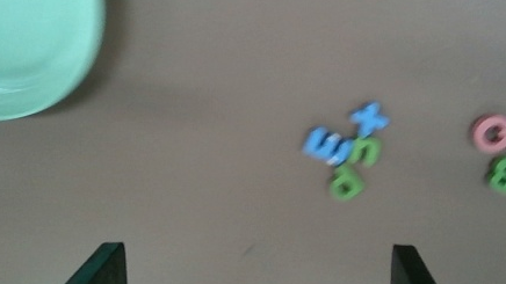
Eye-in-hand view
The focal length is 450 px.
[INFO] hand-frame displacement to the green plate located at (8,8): 215 millimetres to the left, 118 millimetres up and 208 millimetres forward.
